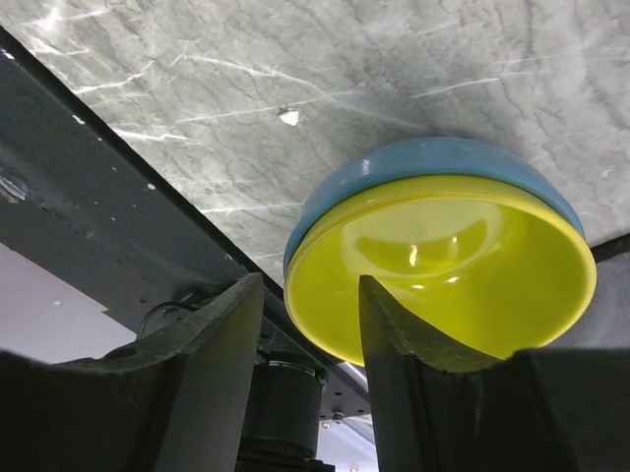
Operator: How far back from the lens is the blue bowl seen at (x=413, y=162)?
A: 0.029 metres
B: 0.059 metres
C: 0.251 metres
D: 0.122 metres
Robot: D
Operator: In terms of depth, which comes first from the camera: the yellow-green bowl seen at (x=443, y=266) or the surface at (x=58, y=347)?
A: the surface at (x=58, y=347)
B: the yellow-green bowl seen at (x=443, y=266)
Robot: B
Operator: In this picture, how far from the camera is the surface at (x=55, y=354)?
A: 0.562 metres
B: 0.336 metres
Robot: B
